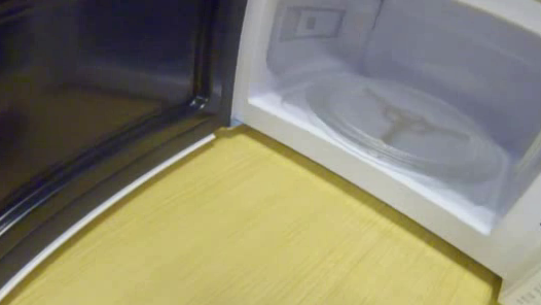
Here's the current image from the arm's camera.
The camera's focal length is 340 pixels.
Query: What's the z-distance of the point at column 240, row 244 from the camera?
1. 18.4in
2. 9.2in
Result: 2
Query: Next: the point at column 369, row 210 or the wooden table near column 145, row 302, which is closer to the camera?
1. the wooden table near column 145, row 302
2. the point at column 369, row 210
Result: 1
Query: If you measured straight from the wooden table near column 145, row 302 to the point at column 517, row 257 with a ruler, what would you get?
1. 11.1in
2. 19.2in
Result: 1
